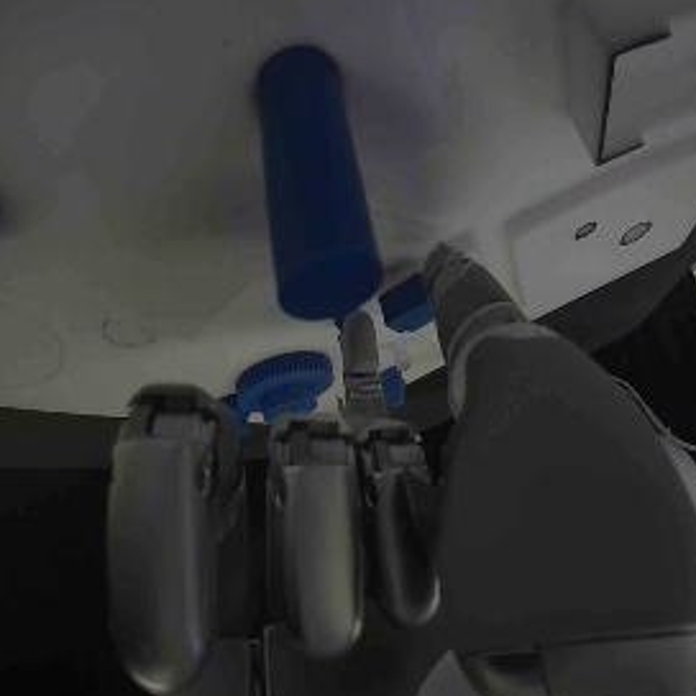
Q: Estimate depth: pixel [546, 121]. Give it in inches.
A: 3.7 inches
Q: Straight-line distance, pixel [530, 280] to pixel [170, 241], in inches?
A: 7.2 inches
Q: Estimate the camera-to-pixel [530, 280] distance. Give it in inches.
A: 7.2 inches
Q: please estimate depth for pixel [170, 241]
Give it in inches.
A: 3.4 inches
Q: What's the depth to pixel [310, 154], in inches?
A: 1.9 inches
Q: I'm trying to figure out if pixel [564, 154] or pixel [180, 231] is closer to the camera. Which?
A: pixel [180, 231]
